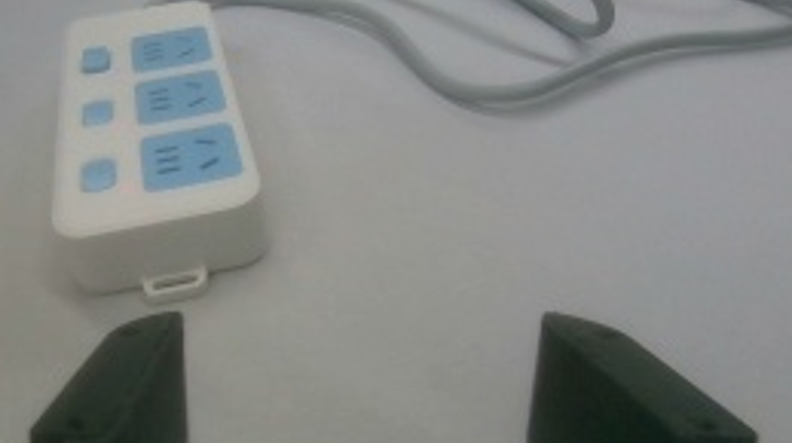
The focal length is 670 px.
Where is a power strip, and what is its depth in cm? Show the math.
Location: (157, 206)
Endpoints: (56, 172), (246, 139)
Size in the image = √((246 − 56)² + (172 − 139)²) = 193 px
Physical size ≈ 6.9 cm
Depth = focal length × physical size ÷ size in the image = 670 × 6.9 ÷ 193 = 24.0 cm
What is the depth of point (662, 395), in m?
0.075
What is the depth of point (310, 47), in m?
0.347
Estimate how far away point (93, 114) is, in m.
0.261
